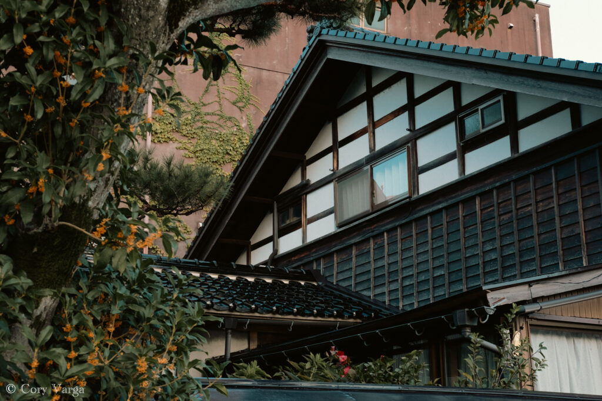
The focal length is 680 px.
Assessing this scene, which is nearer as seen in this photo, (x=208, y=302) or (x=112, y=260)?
(x=112, y=260)

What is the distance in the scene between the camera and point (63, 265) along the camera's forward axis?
130 inches

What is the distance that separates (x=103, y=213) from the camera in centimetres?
351

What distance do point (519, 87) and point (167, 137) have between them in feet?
51.4

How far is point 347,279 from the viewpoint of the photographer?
1229 cm

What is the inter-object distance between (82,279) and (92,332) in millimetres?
461

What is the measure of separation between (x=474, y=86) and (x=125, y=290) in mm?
8057

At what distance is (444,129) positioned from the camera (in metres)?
10.7

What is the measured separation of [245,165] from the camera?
14055 mm

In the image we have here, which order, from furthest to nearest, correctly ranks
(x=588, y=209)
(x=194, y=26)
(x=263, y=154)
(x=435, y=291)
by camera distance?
1. (x=263, y=154)
2. (x=435, y=291)
3. (x=588, y=209)
4. (x=194, y=26)

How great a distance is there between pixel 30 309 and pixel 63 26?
1.33 m

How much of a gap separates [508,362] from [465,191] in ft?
13.3

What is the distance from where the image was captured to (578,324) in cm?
758

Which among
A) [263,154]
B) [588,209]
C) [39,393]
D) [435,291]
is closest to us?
[39,393]

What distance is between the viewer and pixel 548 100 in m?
9.09

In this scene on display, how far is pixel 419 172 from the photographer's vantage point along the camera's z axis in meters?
11.1

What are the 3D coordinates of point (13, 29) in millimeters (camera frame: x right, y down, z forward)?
(-1358, -810, 3211)

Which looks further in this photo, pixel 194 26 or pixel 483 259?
pixel 483 259

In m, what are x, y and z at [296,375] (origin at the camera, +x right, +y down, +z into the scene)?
(-0.04, 1.75, 6.81)

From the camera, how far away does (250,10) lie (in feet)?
27.4

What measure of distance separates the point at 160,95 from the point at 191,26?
0.71m

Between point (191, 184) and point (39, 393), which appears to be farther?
point (191, 184)

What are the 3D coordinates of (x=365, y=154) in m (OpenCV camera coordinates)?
(1.17, -0.84, 12.30)
